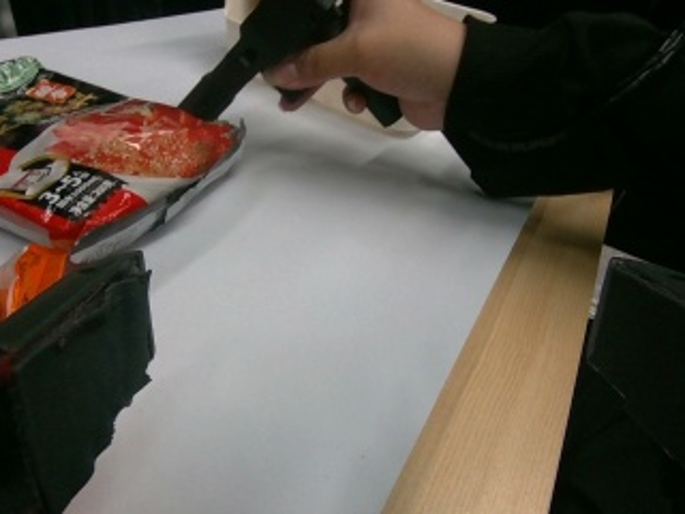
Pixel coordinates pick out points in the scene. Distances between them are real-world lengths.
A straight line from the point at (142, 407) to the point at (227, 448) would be 0.035 m long.
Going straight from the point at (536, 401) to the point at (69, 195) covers 0.239 m.
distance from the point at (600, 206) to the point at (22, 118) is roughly 0.447 m
